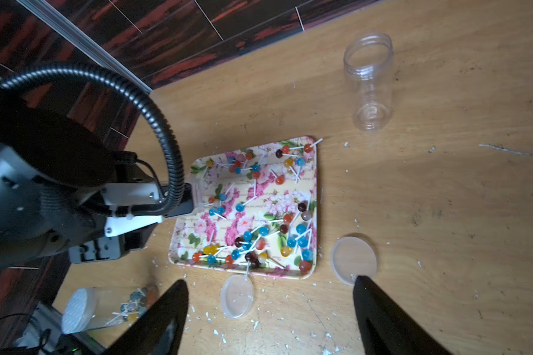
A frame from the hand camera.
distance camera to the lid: 25.3 cm
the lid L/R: right
